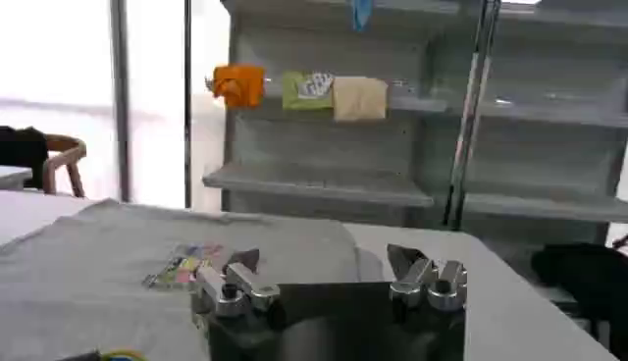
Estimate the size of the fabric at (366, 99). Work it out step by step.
Actual size ~ 18.9 cm
Edges: (334, 99), (386, 99)
Size in pixels = 386 - 334 = 52 px
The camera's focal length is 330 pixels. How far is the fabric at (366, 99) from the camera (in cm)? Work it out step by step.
Depth = focal length * actual size / size in pixels = 330 * 18.9 / 52 = 119.9 cm
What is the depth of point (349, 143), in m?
1.587
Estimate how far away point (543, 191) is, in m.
1.515
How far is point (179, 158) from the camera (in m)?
1.876
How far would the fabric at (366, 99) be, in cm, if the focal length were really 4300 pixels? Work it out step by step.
Depth = focal length * actual size / size in pixels = 4300 * 18.9 / 52 = 1562.9 cm
